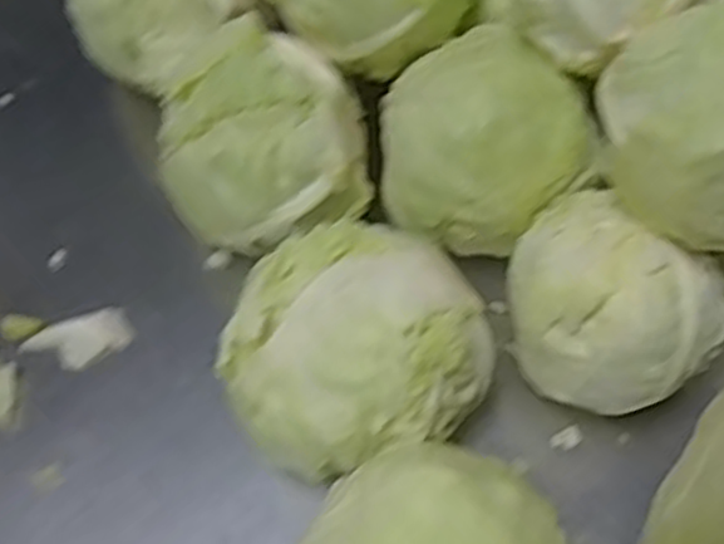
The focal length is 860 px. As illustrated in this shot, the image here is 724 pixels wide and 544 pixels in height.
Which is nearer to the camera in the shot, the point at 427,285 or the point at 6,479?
the point at 427,285

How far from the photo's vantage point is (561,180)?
1.554 feet

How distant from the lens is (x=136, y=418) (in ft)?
1.668

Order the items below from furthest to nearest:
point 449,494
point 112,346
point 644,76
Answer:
point 112,346
point 644,76
point 449,494

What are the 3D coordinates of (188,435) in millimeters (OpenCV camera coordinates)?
(-96, 93, 504)

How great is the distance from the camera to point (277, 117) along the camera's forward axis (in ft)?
1.600

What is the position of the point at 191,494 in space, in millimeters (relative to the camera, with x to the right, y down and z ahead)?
(-92, 123, 486)

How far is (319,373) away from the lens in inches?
15.73

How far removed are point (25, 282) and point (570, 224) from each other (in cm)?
34.2

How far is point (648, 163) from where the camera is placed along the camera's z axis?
392mm

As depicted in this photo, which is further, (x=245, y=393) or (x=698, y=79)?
(x=245, y=393)

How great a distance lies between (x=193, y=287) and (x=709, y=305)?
1.027ft

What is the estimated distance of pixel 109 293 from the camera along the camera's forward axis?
22.12 inches

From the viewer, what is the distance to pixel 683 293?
0.412 m

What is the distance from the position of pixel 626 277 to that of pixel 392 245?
117 mm

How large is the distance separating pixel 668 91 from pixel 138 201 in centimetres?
36.2

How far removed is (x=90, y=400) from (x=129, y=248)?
0.110m

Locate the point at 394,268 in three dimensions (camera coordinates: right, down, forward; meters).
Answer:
(0.017, -0.002, 0.423)

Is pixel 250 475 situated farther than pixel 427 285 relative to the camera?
Yes

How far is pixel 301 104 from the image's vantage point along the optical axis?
495 mm

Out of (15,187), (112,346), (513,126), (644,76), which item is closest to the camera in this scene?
(644,76)

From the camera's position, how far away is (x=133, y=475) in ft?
1.611

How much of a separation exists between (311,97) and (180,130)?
0.248ft
